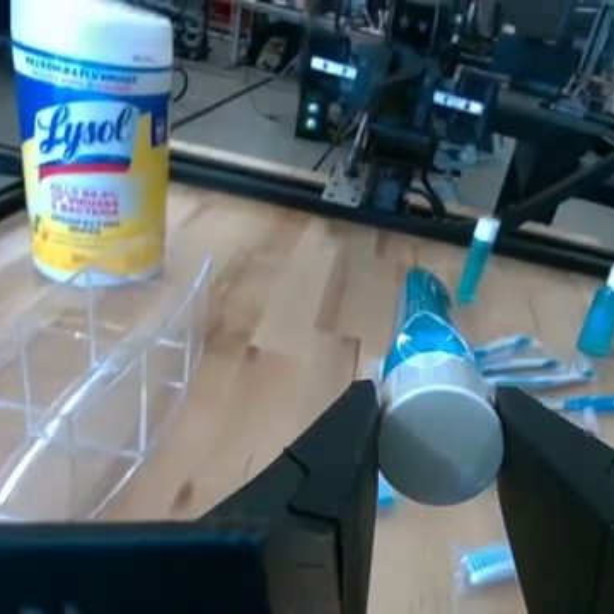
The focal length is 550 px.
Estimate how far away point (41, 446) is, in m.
0.338
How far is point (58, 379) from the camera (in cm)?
39.5
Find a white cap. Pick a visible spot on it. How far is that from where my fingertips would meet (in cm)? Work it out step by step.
Where the fingertips would meet: pixel (434, 409), depth ≈ 11.0 cm
White cap: pixel (440, 435), depth ≈ 9.3 cm
Ahead = object depth - fingertip depth = 9.3 - 11.0 = -1.7 cm
Right of the fingertips ≈ 0.0 cm
Down from the fingertips ≈ 0.2 cm
Straight-line distance = √(ahead² + right² + down²) = √((-1.7)² + 0.0² + 0.2²) = 1.7 cm
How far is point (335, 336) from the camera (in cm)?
51.1
